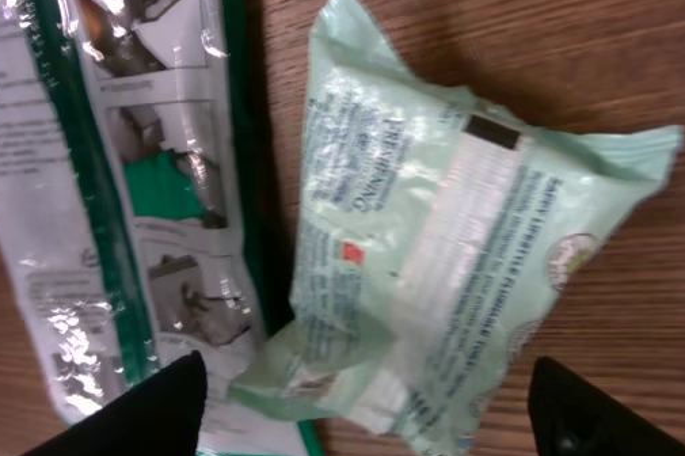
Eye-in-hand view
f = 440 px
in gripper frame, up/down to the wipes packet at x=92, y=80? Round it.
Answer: Up 5 centimeters.
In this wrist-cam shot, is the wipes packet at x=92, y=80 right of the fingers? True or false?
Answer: False.
